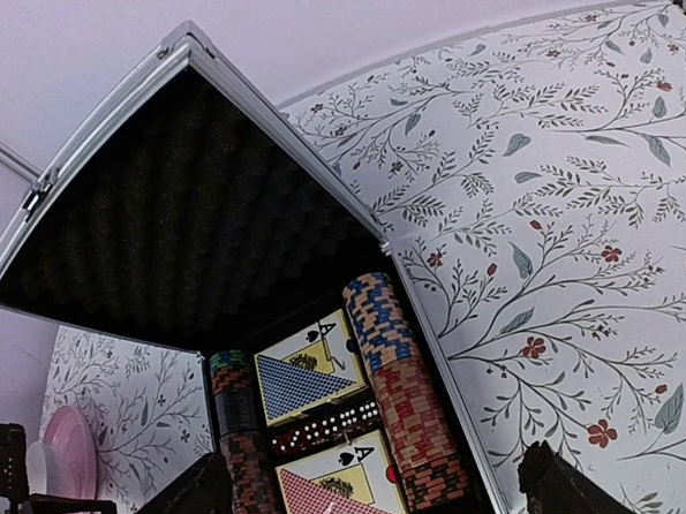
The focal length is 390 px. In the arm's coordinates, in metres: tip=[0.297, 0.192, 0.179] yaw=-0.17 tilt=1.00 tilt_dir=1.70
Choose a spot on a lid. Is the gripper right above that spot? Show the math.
Lid: at (186, 208)
Going straight down, the gripper lands at: (478, 465)
Error right in the picture ≈ -0.113 m
Error up in the picture ≈ 0.131 m
Picture right, in the arm's axes = (cos(yaw), sin(yaw)) = (cos(-0.17), sin(-0.17)) = (0.986, -0.169)
Picture up, in the arm's axes = (-sin(yaw), cos(yaw)) = (0.169, 0.986)
Move = error right · picture right + error up · picture up = -0.113 · (0.986, -0.169) + 0.131 · (0.169, 0.986) = (-0.089, 0.148) m
Target = tip + move = (0.297, 0.192) + (-0.089, 0.148) = (0.208, 0.340) m
Distance to move = √((-0.089)² + 0.148²) = 0.173 m
Lined up (within 0.02 m)? 0.173 ≥ 0.02, so no
